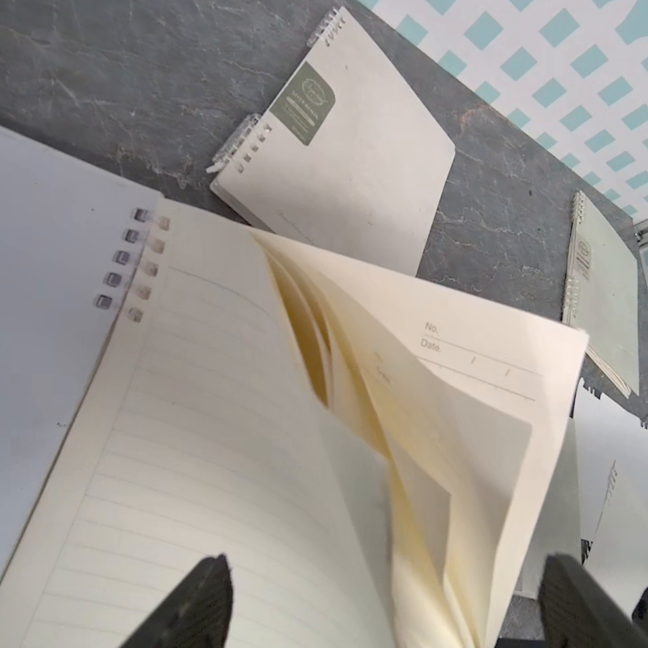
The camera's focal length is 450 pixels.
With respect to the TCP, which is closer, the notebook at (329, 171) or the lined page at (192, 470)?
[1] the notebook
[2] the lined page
2
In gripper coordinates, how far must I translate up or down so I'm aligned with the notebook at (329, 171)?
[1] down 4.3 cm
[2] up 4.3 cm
2
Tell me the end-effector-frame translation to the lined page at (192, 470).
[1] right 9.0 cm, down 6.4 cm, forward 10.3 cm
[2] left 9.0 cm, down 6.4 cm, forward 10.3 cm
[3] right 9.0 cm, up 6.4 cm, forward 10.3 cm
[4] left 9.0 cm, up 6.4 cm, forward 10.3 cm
2
